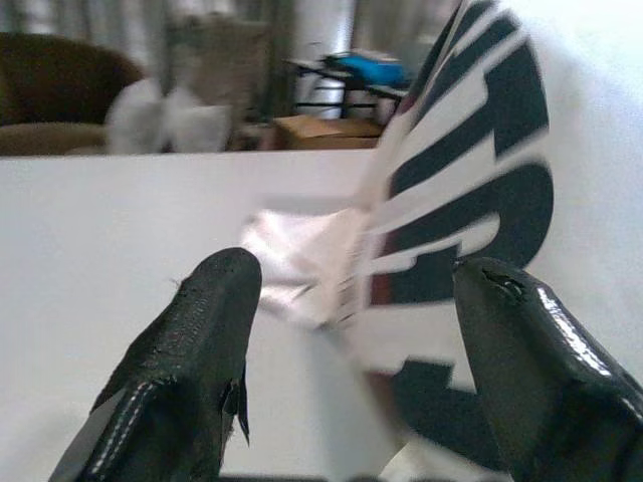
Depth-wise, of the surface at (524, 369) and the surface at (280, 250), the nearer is the surface at (524, 369).
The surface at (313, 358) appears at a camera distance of 24 centimetres.
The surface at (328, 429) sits 20 centimetres from the camera.
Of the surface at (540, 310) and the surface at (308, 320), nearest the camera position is the surface at (540, 310).
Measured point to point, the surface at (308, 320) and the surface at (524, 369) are 21 centimetres apart.
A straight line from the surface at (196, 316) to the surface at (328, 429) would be 15 centimetres long.
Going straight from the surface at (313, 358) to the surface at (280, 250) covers 14 centimetres.
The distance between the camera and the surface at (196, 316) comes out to 7 centimetres.
